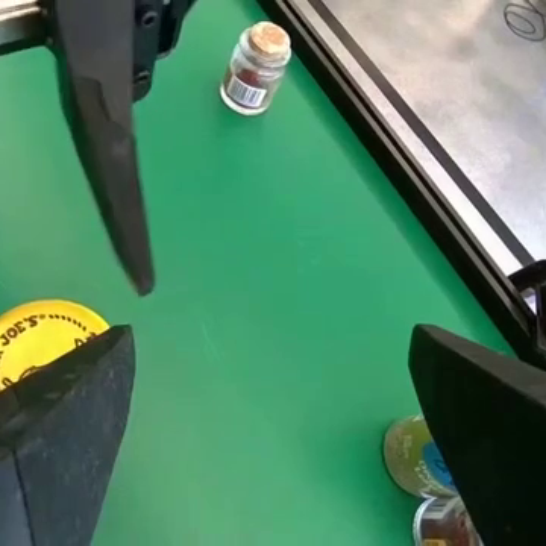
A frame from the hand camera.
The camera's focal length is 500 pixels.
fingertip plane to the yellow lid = 44 mm
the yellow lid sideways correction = Left 70 mm
